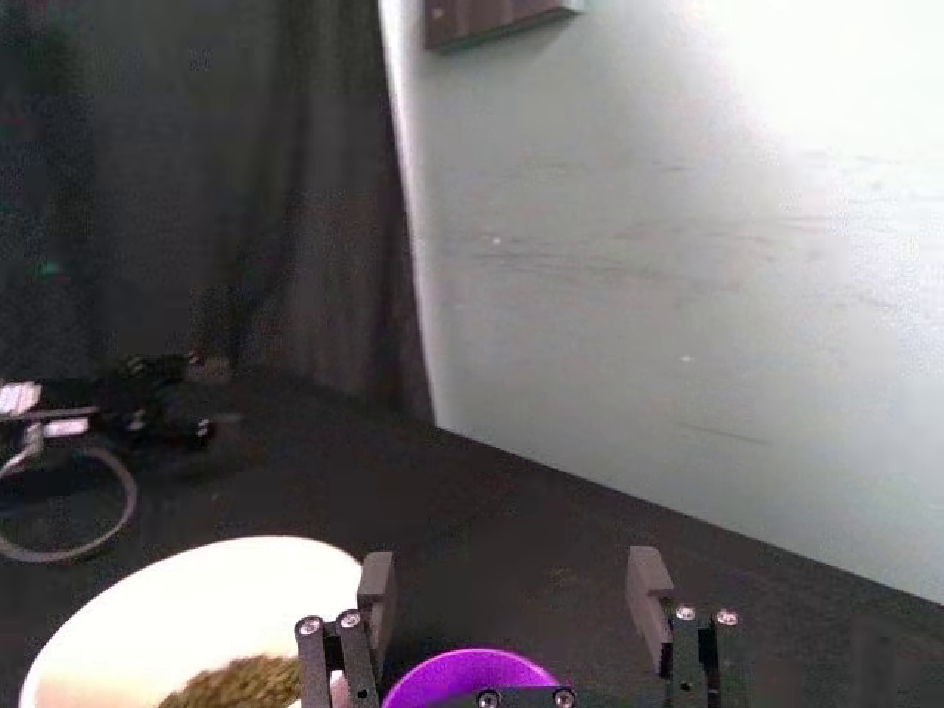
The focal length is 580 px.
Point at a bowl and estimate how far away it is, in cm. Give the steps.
Pixel: (211, 605)
Opposite edges: (162, 561), (202, 671)
Apparent size = √((202 − 162)² + (671 − 561)²) = 117 px
Real size ≈ 6.3 cm
Depth = focal length × real size / apparent size = 580 × 6.3 / 117 = 31.2 cm
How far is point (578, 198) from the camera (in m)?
0.807
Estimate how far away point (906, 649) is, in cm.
32.5
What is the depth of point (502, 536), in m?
0.447
